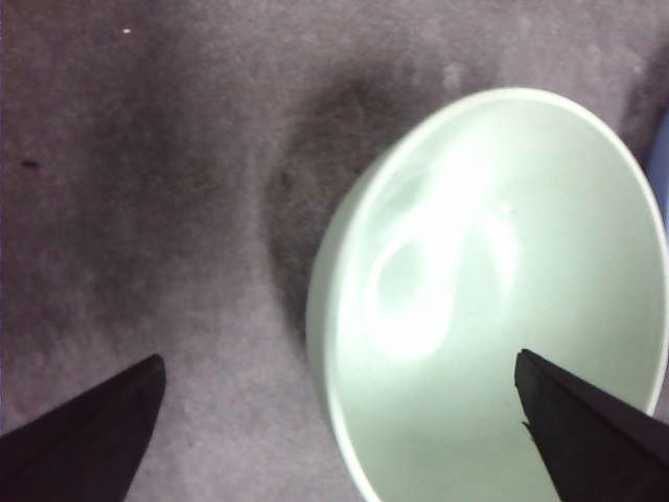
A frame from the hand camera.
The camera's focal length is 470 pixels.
Query: Is the green bowl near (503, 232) higher or lower than the gripper's aim point in the wrist camera, and by what distance in inches? Reply in plain English.
Result: That's 0.4 inches up, gripper frame.
Query: What is the depth gap between the gripper fingertips and the green bowl, along the approach direction only in inches? Reply in plain English.
Result: That'd be 3.2 inches.
Query: What is the lateral distance, with direction, from the gripper tips to the green bowl in inches? Reply in plain English.
Result: Roughly 2.6 inches to the right.
